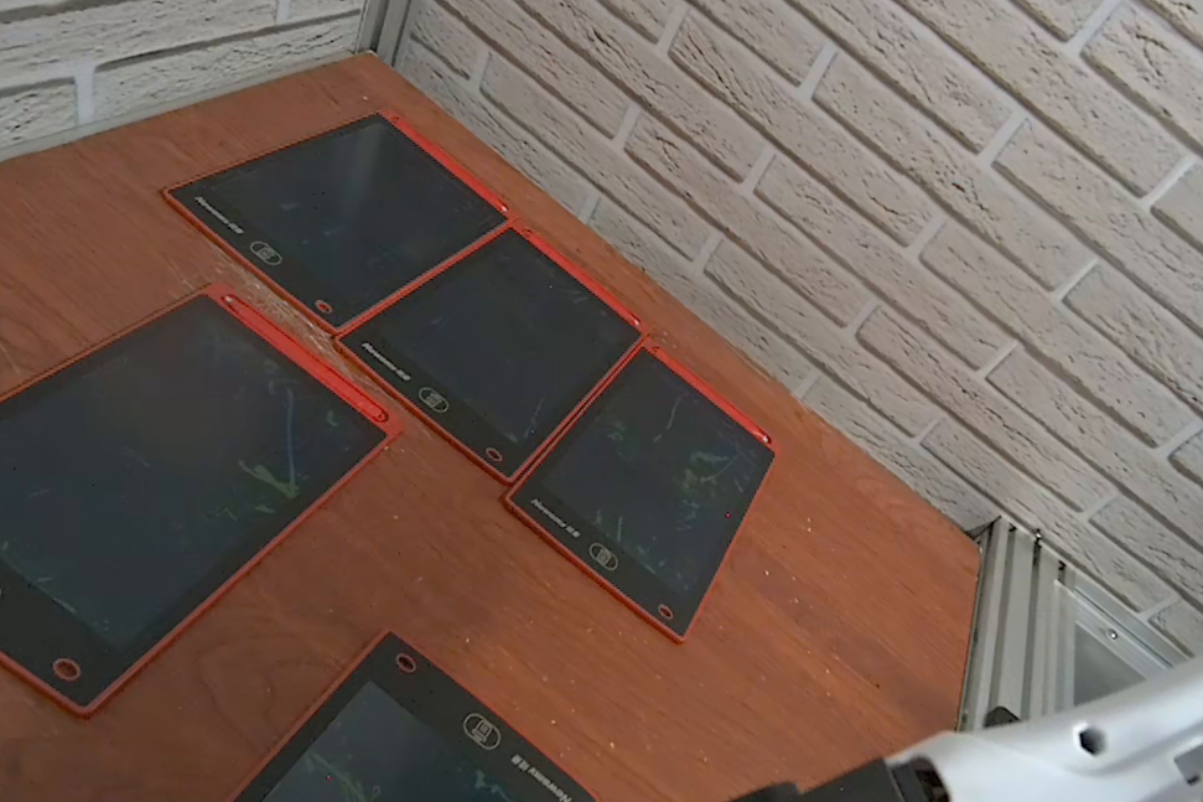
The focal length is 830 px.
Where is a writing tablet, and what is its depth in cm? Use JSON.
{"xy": [67, 519], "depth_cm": 39.5}
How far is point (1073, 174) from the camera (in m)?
0.609
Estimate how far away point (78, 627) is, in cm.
37.1
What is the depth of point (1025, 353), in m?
0.685
